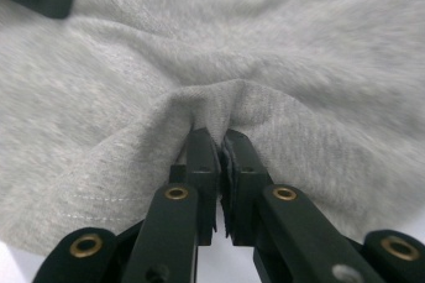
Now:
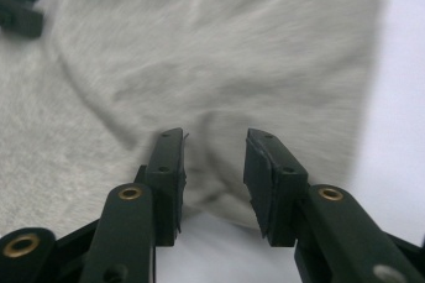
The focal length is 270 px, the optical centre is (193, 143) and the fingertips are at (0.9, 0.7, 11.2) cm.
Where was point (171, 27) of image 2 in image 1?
[229, 6]
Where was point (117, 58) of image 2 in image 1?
[163, 45]
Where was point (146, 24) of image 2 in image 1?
out of view
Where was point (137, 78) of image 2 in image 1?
[187, 72]
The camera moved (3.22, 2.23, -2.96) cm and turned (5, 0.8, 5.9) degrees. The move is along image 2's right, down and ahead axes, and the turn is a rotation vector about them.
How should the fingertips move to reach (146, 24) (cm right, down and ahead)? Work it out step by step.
Match in image 1: out of view, so can't triangulate
Depth ≈ 20.5 cm
Right of the camera = (x - centre x) · depth / focal length = (146 - 193) · 20.5 / 270 = -3.6 cm
Down from the camera = (y - centre y) · depth / focal length = (24 - 143) · 20.5 / 270 = -9.0 cm
Offset = (right, down, depth) - fingertips = (-3.6, -9.0, 20.5) - (0.9, 0.7, 11.2) = (-4.5, -9.7, 9.3) cm
Between the fingers? no
